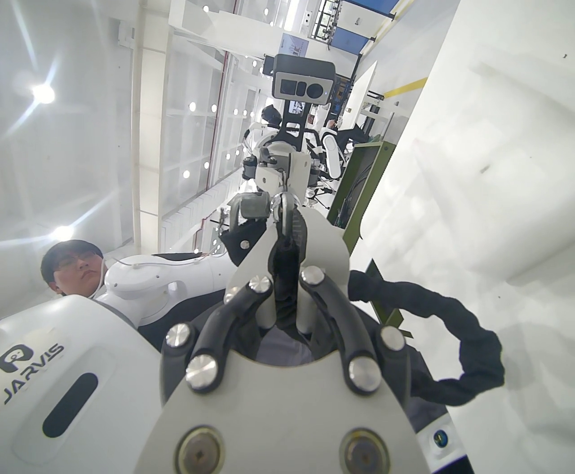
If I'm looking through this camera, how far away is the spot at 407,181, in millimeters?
I'd say 423 mm.
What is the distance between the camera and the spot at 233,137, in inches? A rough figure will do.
Roughly 239 in from the viewpoint.
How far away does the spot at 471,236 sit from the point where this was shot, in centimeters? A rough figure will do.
Roughly 21 cm.
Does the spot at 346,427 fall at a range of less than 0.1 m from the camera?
yes
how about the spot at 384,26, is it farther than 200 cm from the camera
yes
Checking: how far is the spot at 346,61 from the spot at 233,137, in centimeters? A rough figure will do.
Just about 363 cm.
